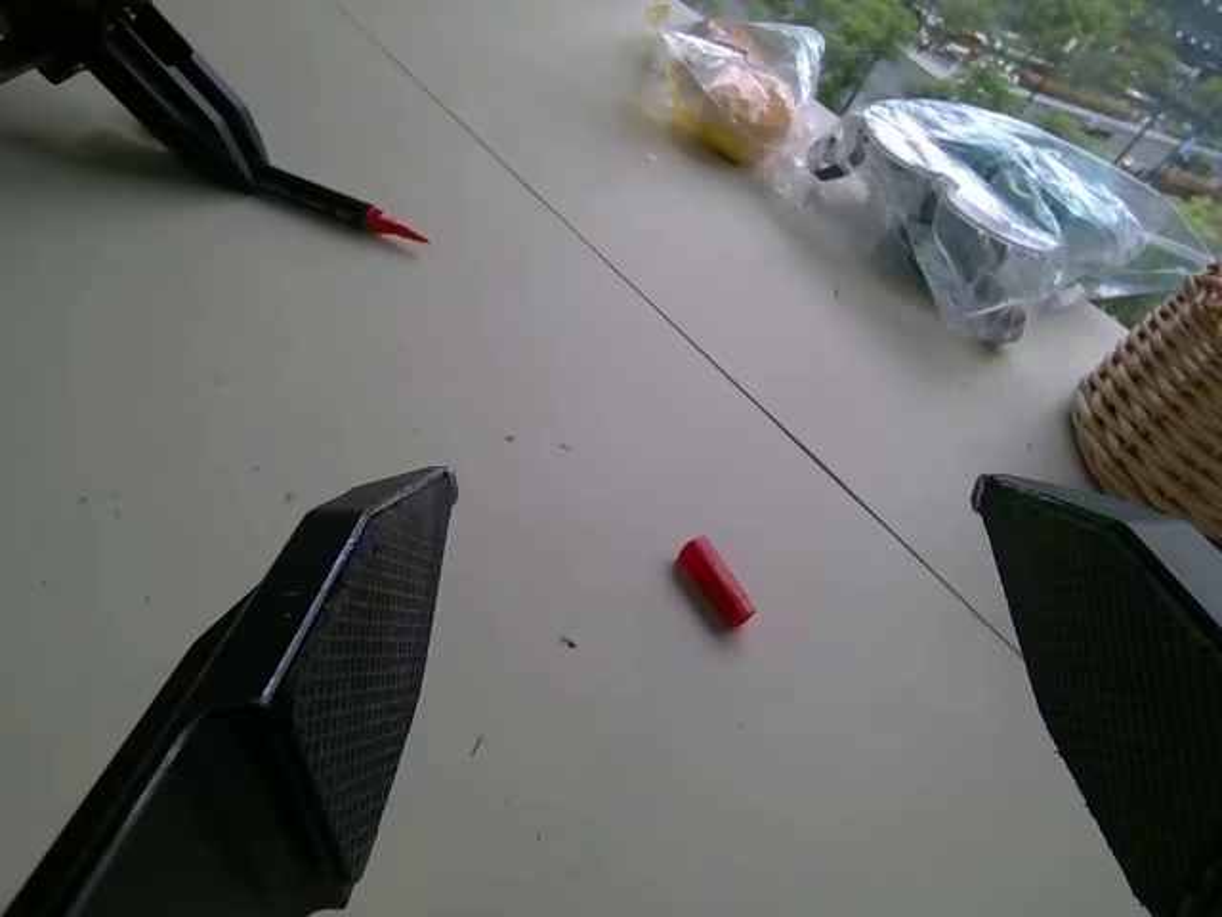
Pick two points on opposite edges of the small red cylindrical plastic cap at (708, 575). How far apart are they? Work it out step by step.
Actual span ≈ 3.2 cm
Opposite edges: (687, 545), (743, 623)
Span in the image = sqrt((743 - 687)^2 + (623 - 545)^2) = 96 px
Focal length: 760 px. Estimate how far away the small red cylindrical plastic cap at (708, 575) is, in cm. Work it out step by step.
Depth = focal length * actual span / span in the image = 760 * 3.2 / 96 = 25.3 cm
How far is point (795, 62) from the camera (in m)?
0.54
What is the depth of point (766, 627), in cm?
25.7
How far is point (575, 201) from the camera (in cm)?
42.4
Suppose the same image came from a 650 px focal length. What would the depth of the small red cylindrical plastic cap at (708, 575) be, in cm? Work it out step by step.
Depth = focal length * actual span / span in the image = 650 * 3.2 / 96 = 21.7 cm
